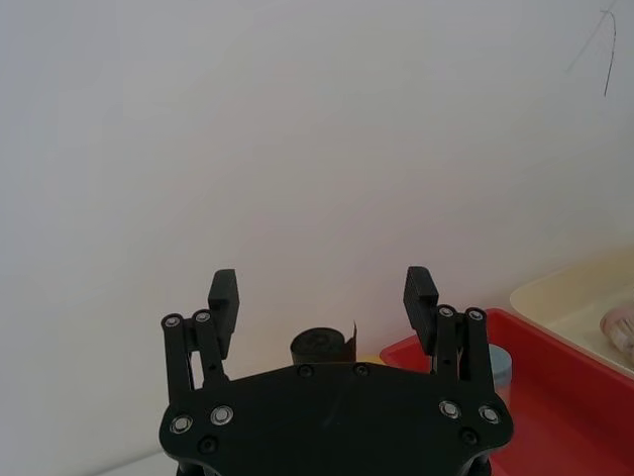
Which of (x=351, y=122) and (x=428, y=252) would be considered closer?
(x=351, y=122)

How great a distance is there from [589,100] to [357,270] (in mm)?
404

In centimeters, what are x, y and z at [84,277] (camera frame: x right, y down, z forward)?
(-20.9, 3.5, 35.6)

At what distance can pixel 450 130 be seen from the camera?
465 mm

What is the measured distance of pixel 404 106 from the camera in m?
0.43

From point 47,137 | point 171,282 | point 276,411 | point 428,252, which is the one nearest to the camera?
point 276,411

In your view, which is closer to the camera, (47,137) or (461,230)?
(47,137)

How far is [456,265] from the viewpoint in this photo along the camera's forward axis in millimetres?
526

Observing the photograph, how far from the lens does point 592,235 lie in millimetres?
616

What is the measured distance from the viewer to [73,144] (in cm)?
33.0

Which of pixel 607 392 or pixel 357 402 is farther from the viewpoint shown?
pixel 607 392

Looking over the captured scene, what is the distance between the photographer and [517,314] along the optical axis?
1.678 ft

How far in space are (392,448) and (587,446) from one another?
41.3 centimetres

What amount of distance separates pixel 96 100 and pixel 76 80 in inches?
0.79

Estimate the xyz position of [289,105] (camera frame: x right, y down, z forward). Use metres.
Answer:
(-0.027, -0.128, 0.385)

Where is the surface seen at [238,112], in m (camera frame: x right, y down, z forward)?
(-0.073, -0.117, 0.370)

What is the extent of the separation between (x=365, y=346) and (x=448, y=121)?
0.939 feet

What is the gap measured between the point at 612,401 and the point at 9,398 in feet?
1.87

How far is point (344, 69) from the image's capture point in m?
0.40

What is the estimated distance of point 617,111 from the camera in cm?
56.3

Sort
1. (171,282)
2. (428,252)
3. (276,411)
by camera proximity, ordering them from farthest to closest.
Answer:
(428,252)
(171,282)
(276,411)

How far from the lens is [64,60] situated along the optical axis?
1.027 feet

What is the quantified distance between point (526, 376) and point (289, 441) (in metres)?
0.47
